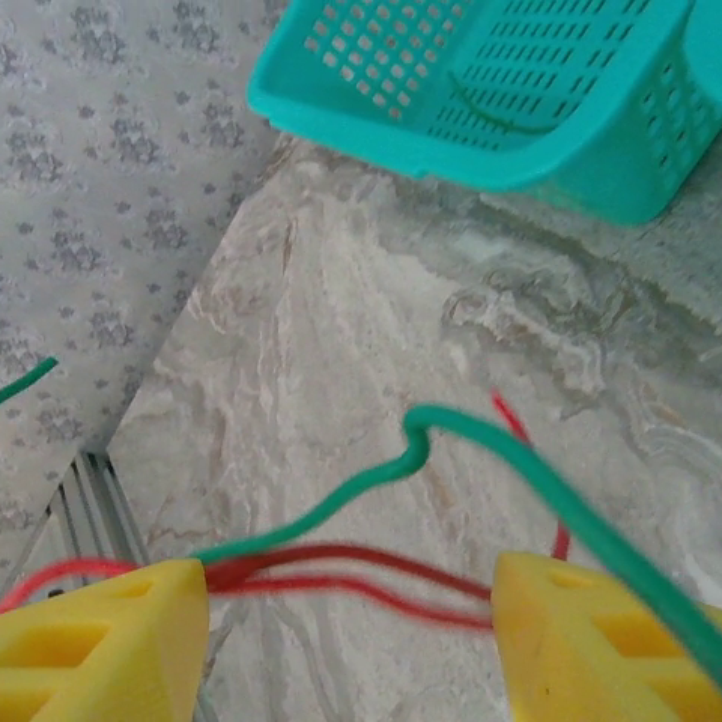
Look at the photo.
Lateral offset, tool tip to the teal basket at (570, 91)? No need to be exact.

right 12 centimeters

Forward gap along the approach axis between gripper tips and the teal basket at (570, 91)? No need to be exact.

approximately 27 centimeters

Please tell me how far I should go up or down in the gripper frame to center on the teal basket at (570, 91). No need to be exact.

up 7 centimeters

